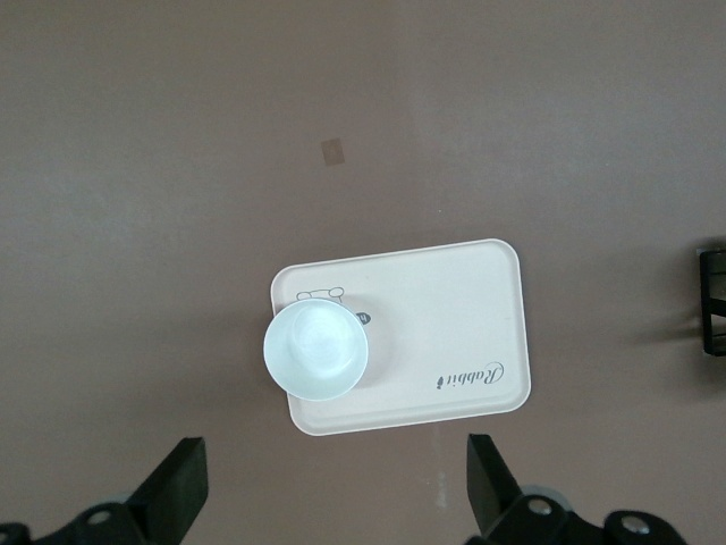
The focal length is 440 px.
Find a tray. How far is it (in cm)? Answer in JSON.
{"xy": [439, 309], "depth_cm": 54.5}
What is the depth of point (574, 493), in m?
0.57
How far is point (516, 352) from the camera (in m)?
0.55
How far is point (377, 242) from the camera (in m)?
0.54
